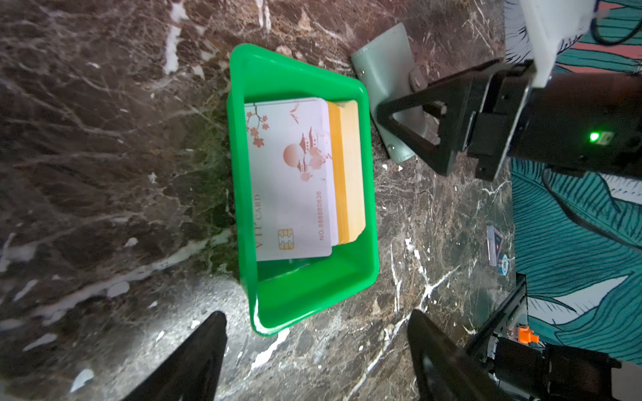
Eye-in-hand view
[INFO] the cards in-plane TCP correction: left by 1.2 centimetres, up by 3.8 centimetres
[INFO] fingers to the cards forward along the gripper's pointing direction: 6.3 centimetres
[INFO] fingertip-to-green tray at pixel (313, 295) distance: 4.2 centimetres
